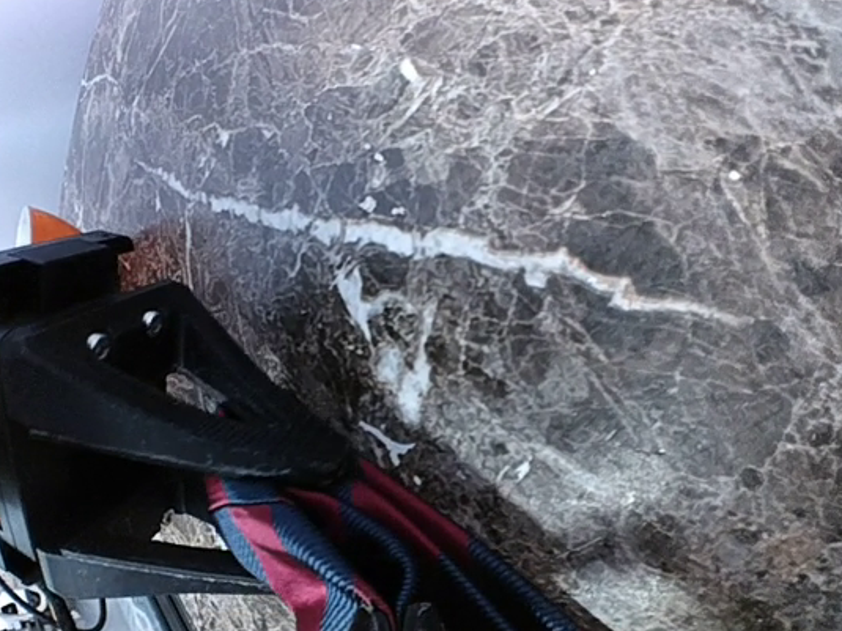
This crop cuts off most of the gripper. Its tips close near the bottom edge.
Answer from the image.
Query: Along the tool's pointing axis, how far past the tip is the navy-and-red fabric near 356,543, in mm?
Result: The navy-and-red fabric near 356,543 is 17 millimetres ahead.
